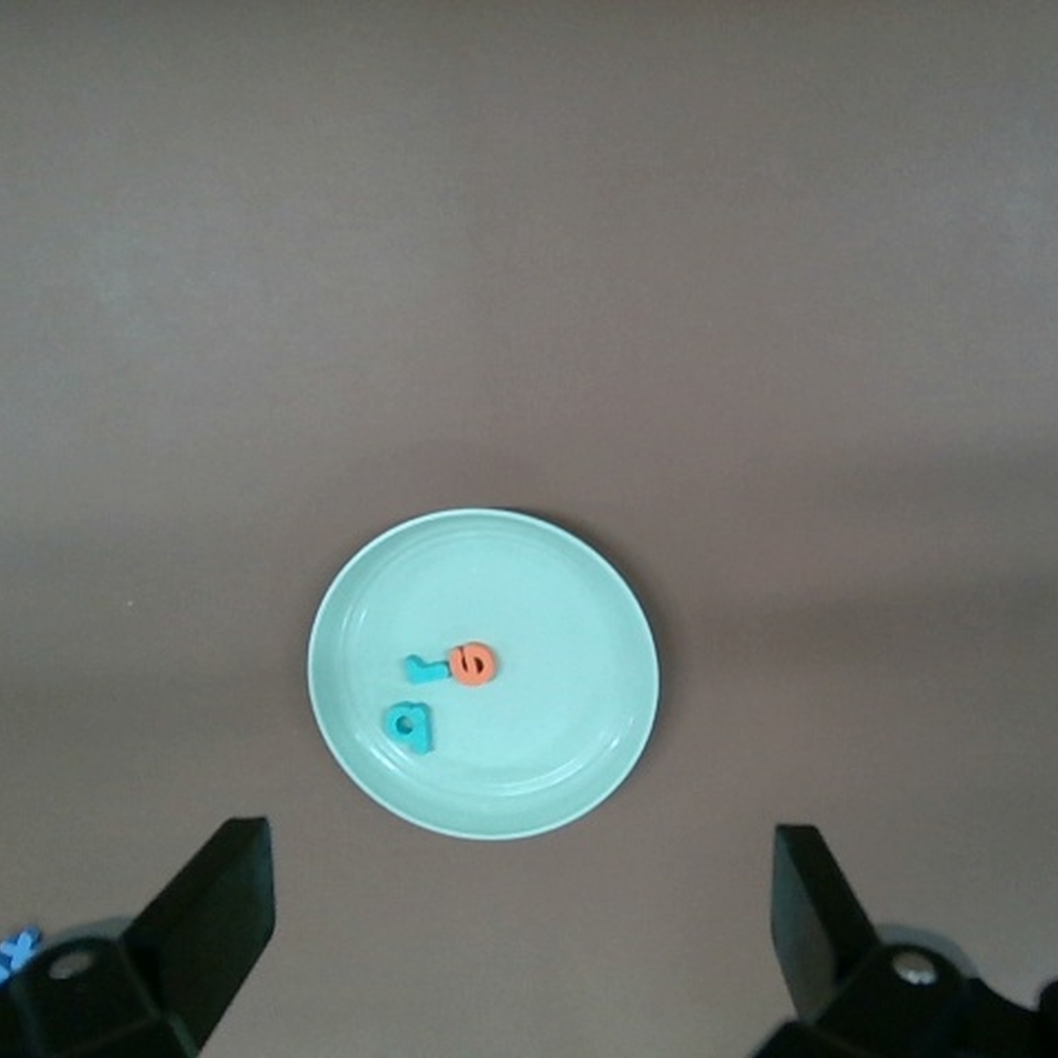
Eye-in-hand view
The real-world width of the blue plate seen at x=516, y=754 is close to 20cm.
